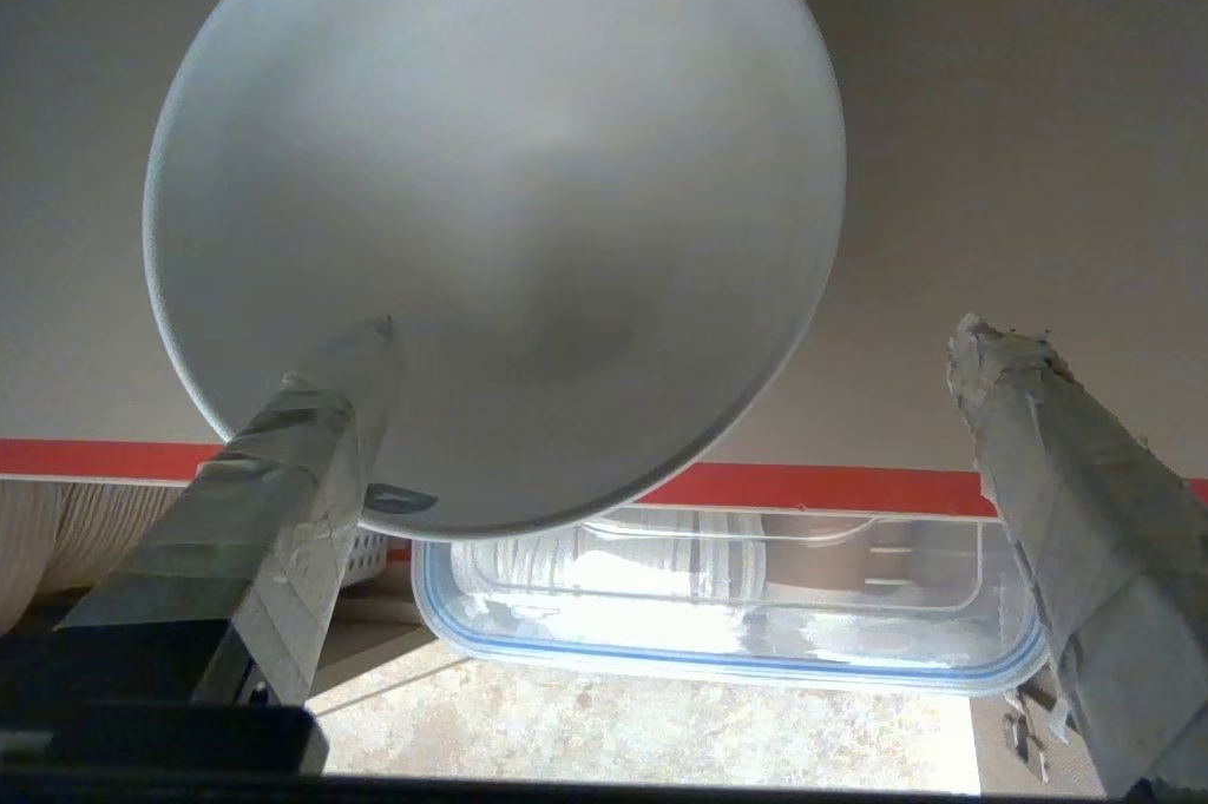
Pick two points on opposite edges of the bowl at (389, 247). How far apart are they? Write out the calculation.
Actual size ~ 11.7 cm
Opposite edges: (144, 247), (835, 247)
Size in pixels = 835 - 144 = 691 px
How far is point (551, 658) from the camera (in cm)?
36.7
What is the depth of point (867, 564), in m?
0.35
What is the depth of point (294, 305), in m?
0.14
